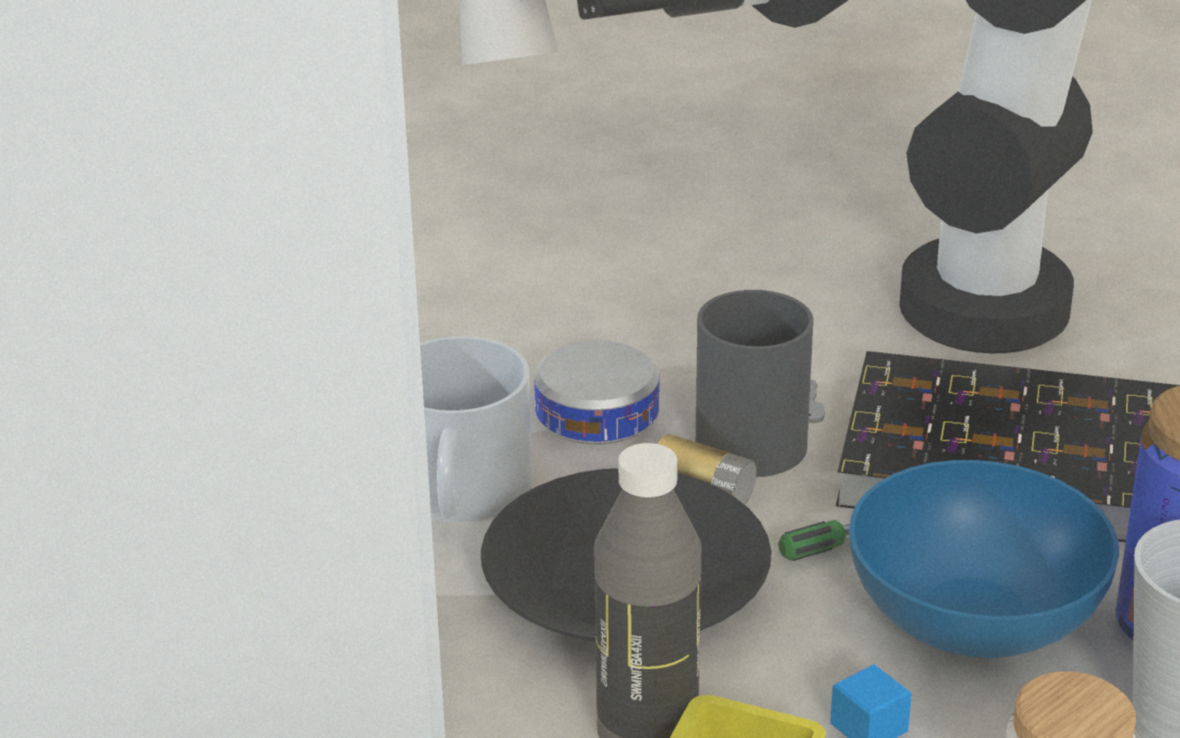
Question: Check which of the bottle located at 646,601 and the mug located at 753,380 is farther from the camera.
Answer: the mug

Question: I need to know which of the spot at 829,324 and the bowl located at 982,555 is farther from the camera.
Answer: the spot at 829,324

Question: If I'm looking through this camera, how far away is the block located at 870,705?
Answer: 1.2 meters

